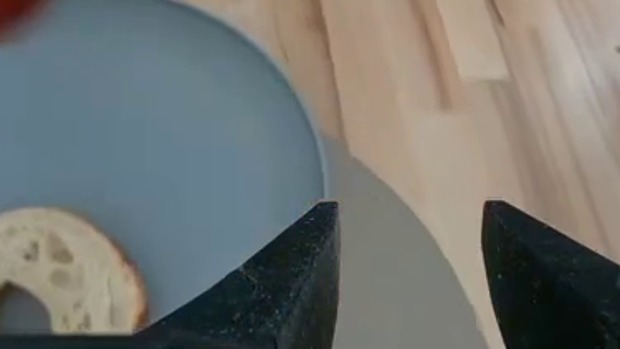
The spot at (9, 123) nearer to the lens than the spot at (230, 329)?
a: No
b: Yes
a
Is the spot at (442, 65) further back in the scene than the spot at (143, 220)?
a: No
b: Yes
b
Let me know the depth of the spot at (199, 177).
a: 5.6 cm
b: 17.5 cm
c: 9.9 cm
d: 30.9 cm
d
